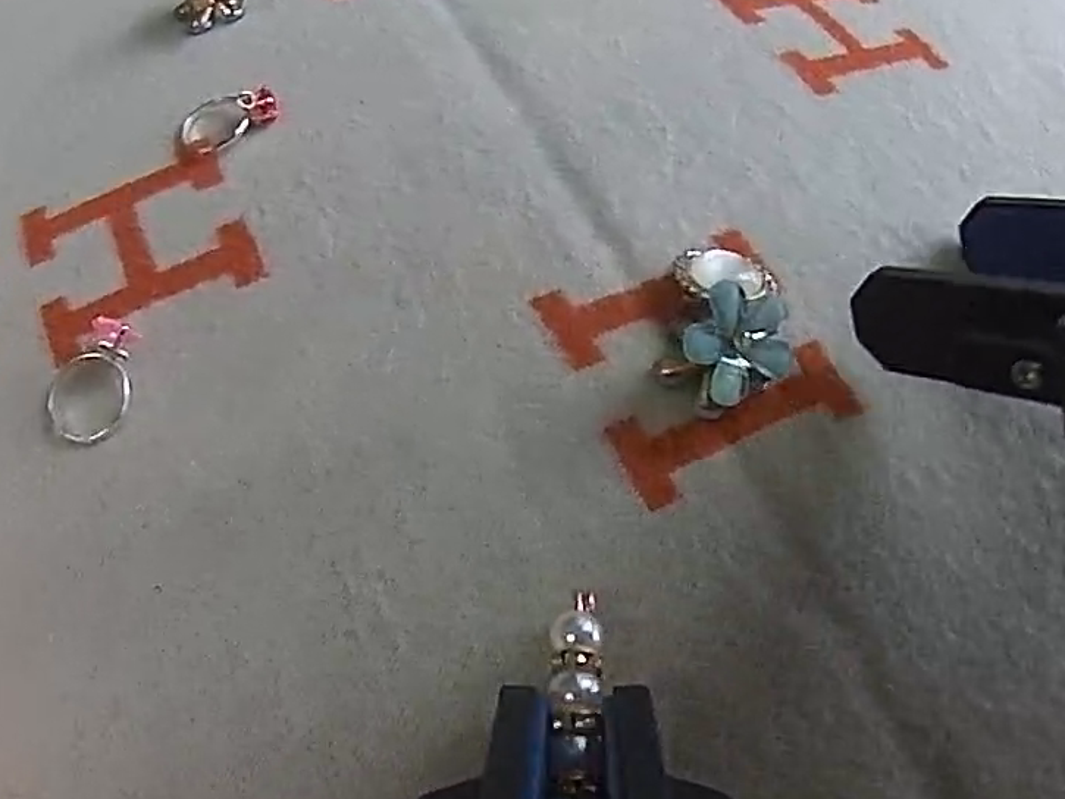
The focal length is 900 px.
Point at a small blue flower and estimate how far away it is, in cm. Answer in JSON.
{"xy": [744, 348], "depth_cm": 15.7}
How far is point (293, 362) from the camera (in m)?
0.154
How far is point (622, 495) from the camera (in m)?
0.149
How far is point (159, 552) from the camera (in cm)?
13.8
